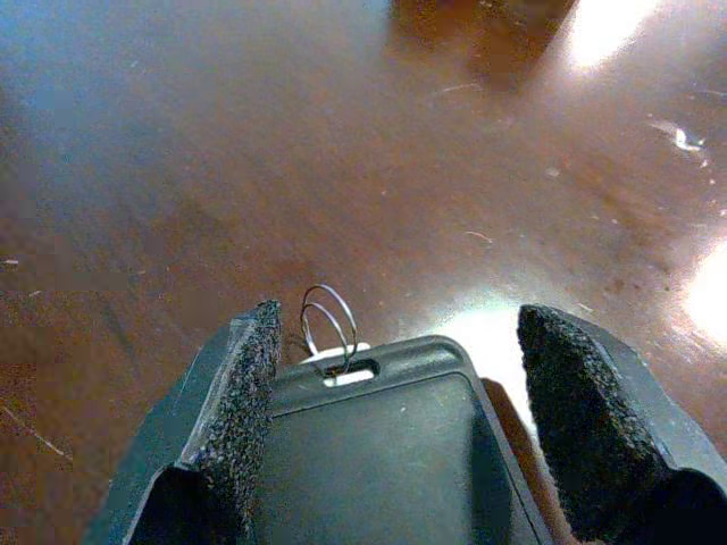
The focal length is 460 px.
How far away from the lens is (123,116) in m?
0.180

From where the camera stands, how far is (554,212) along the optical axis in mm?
171

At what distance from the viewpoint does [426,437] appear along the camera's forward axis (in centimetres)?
11.0

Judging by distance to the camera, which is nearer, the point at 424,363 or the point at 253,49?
the point at 424,363

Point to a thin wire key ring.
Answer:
(326,330)

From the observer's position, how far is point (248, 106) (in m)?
0.192

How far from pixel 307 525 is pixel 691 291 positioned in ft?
0.464

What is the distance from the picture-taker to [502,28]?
261mm

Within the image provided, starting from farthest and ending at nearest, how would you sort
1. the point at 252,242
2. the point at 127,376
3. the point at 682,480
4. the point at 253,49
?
the point at 253,49 → the point at 252,242 → the point at 127,376 → the point at 682,480

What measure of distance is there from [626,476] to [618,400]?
0.43 inches

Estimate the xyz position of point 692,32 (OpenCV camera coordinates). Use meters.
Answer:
(0.201, -0.145, 0.283)

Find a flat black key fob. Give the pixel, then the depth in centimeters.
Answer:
[375,450], 10.8 centimeters

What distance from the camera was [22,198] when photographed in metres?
0.148

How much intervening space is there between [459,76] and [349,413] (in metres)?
0.178

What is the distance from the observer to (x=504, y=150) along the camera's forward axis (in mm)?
191

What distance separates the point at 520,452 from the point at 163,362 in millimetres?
93

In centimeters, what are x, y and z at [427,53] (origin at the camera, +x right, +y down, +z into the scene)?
(3.2, -10.9, 23.5)

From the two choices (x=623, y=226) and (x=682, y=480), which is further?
(x=623, y=226)

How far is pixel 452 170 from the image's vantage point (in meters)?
0.179
